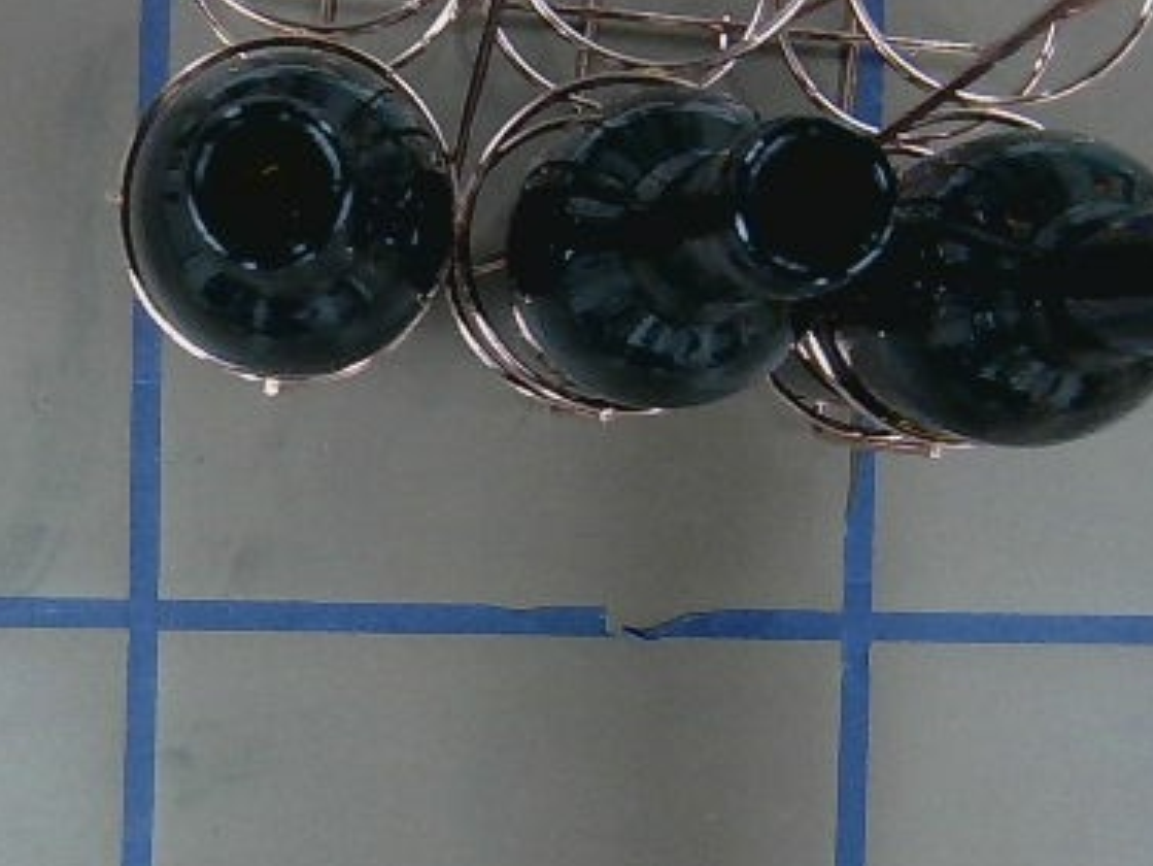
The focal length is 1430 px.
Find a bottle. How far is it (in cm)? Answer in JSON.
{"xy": [319, 140], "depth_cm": 22.5}
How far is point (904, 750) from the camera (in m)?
0.481
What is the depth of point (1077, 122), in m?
0.476
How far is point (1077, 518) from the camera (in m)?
0.481
